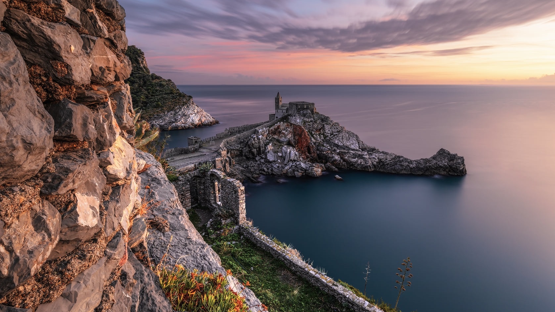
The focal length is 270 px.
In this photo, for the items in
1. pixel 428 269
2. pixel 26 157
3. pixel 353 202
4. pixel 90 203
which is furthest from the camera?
pixel 353 202

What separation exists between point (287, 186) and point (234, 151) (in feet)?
28.5

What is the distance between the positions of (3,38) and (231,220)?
1374cm

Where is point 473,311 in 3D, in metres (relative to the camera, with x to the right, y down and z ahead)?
(12.43, 9.84, 17.45)

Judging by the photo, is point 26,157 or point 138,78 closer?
point 26,157

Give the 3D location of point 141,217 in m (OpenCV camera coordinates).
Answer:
(-2.14, 0.97, 4.37)

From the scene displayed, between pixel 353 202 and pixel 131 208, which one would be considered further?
pixel 353 202

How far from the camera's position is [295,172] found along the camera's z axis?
36025mm

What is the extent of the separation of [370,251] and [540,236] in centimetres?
1749

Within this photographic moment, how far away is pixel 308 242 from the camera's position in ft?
78.9

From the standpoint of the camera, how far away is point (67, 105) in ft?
8.13

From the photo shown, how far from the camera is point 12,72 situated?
2.03 meters

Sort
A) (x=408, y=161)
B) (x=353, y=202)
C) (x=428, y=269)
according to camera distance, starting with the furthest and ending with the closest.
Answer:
(x=408, y=161)
(x=353, y=202)
(x=428, y=269)

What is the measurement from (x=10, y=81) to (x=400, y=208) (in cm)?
3258

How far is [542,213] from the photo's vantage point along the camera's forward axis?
30.2m

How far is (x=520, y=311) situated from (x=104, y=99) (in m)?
25.5

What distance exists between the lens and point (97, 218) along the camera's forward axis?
9.18 ft

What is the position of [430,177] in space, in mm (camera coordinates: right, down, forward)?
(21048, 2937, 37419)

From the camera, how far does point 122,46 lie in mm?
3512

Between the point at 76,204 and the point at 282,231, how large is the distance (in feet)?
79.5

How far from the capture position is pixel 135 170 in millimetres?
4088

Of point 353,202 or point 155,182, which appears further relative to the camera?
point 353,202

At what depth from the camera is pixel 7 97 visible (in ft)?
6.47
